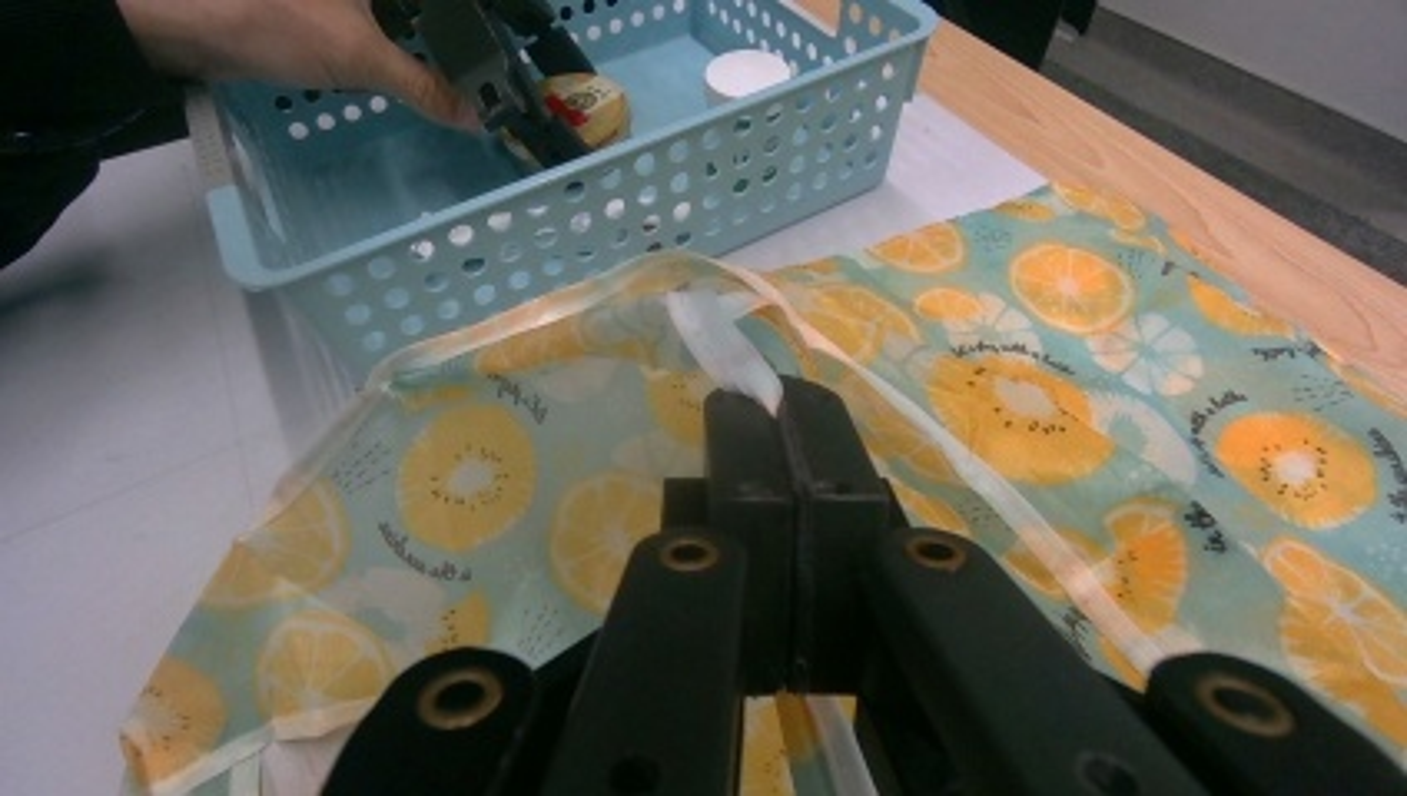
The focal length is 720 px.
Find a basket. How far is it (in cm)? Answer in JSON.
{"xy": [333, 197], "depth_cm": 38.5}
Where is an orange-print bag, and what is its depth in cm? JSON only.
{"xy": [1110, 422], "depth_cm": 27.1}
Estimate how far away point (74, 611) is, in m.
0.25
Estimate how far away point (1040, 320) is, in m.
0.30
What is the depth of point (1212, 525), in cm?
24.1
